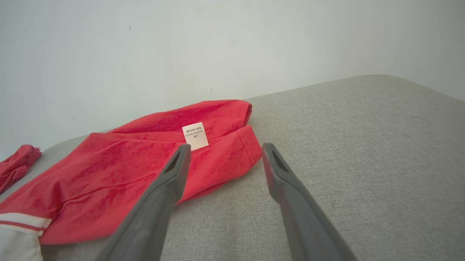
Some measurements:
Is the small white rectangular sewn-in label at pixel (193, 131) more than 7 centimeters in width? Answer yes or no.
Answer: no
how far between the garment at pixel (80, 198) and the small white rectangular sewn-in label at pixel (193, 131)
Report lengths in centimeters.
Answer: 15.9
